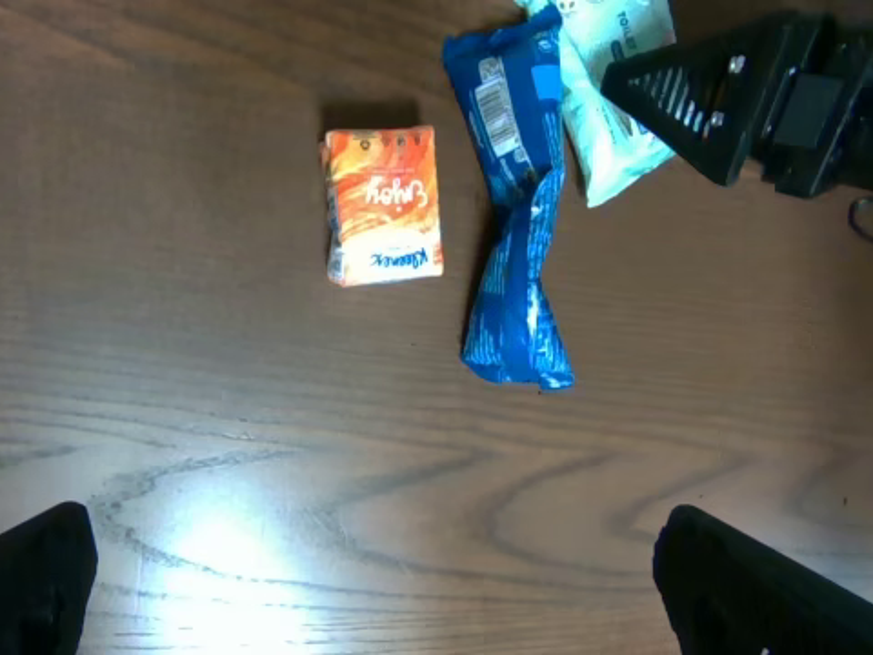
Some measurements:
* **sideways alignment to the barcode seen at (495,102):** Right by 6.1 cm.
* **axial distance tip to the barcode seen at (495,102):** 23.9 cm.
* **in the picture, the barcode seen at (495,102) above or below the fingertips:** Above.
